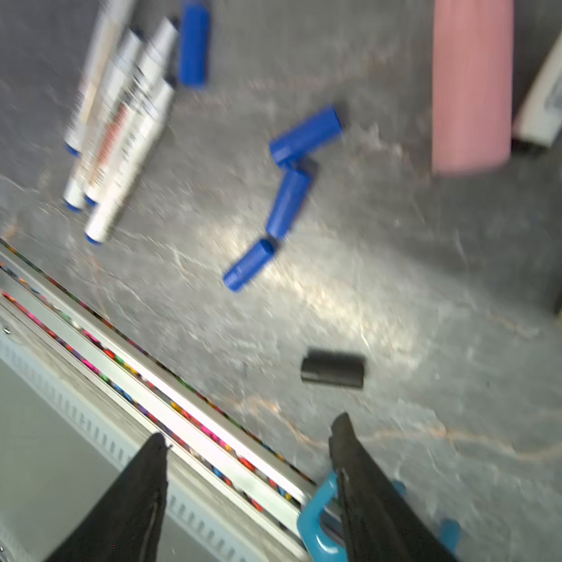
**Question:** The blue cap seen at (322, 127): nearer than 3 inches to the end effector's fingertips?
(a) No
(b) Yes
**Answer:** a

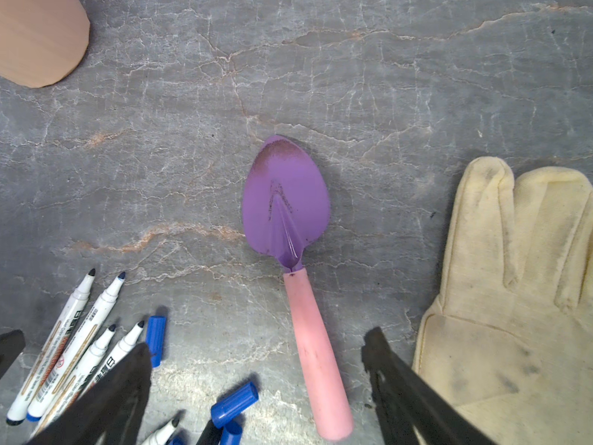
**Question:** The white pen seen at (54, 345): nearer than 12 inches to the end effector's fingertips?
(a) Yes
(b) No
**Answer:** a

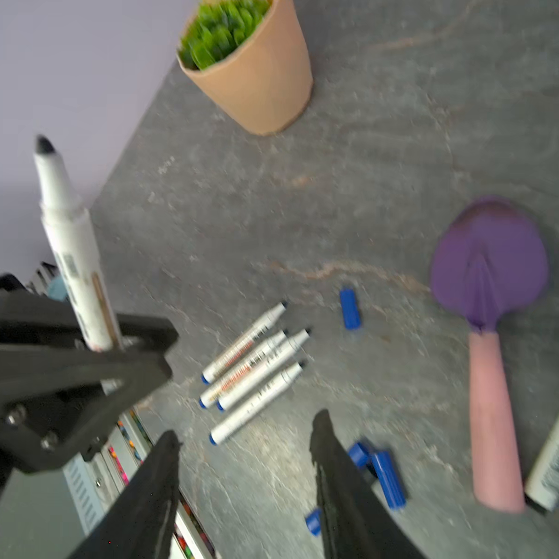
**Question:** The blue cap seen at (348, 297): nearer than 4 inches to the end effector's fingertips?
(a) No
(b) Yes
**Answer:** a

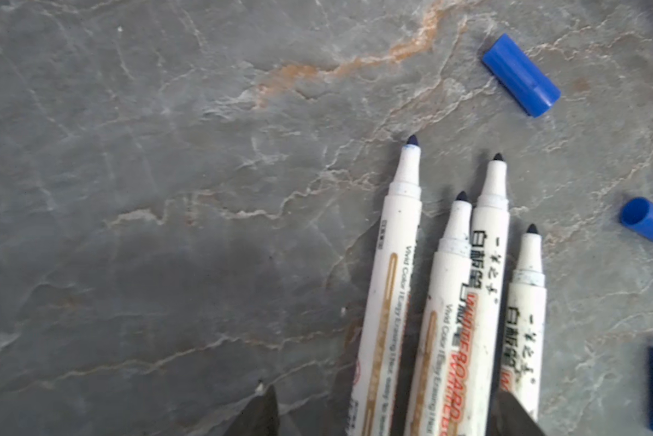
**Question:** The blue cap seen at (505, 58): nearer than 10 inches to the end effector's fingertips?
(a) Yes
(b) No
**Answer:** a

